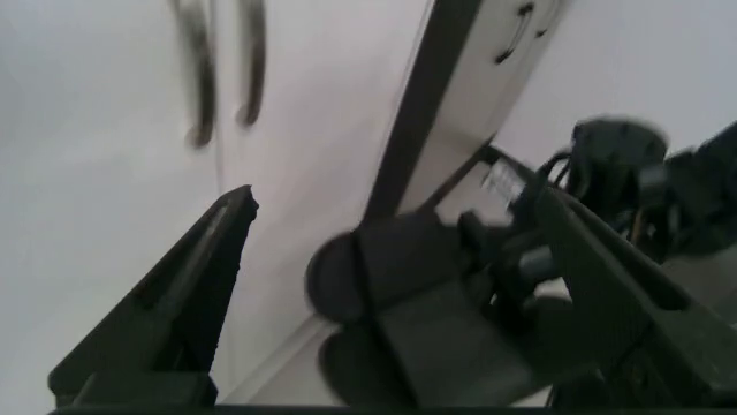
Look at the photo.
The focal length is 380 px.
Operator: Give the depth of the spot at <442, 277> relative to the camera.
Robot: 320 mm.
